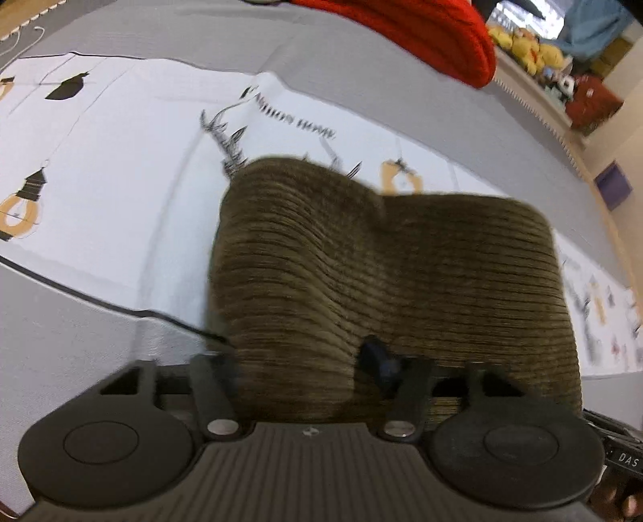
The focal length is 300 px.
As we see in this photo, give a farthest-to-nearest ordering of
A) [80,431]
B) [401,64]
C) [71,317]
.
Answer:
[401,64], [71,317], [80,431]

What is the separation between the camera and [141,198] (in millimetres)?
204

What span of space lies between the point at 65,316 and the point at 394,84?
1.932ft

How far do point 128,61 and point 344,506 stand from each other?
47.4 cm

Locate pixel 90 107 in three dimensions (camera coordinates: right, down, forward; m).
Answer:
(-0.243, -0.179, 0.224)

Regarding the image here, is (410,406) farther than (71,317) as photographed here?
No

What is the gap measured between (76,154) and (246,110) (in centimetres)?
18.1

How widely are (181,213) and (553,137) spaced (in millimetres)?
1627

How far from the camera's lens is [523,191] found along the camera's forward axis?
18.91 inches

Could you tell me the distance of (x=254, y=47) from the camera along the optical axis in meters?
0.375

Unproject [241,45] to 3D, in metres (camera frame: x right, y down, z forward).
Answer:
(-0.111, -0.354, 0.366)

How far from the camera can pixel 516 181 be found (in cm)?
48.7

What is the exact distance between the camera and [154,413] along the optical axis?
0.062m

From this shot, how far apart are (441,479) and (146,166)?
27.3 centimetres

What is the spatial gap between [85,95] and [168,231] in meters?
0.237

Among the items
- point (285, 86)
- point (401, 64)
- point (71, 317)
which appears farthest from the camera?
point (401, 64)

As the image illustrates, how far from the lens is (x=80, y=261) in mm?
167

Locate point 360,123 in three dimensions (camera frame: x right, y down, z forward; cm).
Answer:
(6.4, -19.3, 35.8)

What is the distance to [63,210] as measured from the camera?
0.175 meters

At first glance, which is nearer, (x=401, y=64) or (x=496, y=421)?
(x=496, y=421)

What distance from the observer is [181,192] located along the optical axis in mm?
218

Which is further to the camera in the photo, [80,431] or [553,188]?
[553,188]

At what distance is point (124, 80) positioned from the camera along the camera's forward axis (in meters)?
0.256
